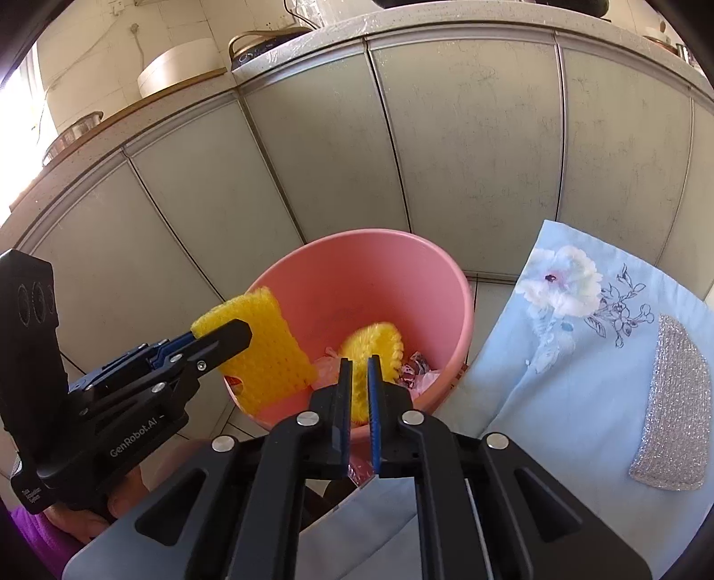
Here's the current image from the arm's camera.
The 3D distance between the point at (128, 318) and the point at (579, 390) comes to 0.67 m.
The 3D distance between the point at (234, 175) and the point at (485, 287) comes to 0.77 m.
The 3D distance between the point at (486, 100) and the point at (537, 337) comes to 0.50 m.
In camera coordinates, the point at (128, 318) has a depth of 0.41 m.
